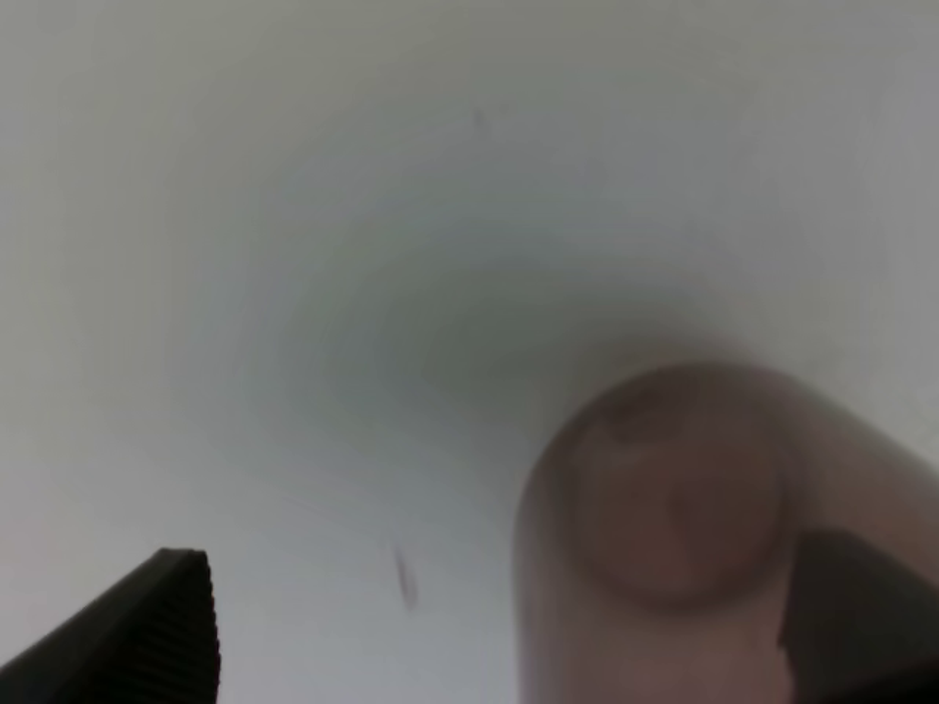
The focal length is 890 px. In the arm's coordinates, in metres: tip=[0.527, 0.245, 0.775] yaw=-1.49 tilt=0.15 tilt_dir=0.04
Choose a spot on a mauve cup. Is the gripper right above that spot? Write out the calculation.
Mauve cup: pixel (672, 502)
Going straight down, the gripper lands at: (492, 448)
Offset right in the picture ≈ 0.035 m
Offset up in the picture ≈ -0.012 m
Picture right, in the arm's axes = (cos(yaw), sin(yaw)) = (cos(-1.49), sin(-1.49)) = (0.081, -0.997)
Picture up, in the arm's axes = (-sin(yaw), cos(yaw)) = (0.997, 0.081)
Move = offset right * picture right + offset up * picture up = 0.035 * (0.081, -0.997) + (-0.012) * (0.997, 0.081) = (-0.009, -0.036) m
New position = tip + move = (0.527, 0.245) + (-0.009, -0.036) = (0.518, 0.209) m
Distance to move = sqrt((-0.009)^2 + (-0.036)^2) = 0.037 m
Lined up (within 0.02 m)? 0.037 >= 0.02, so no
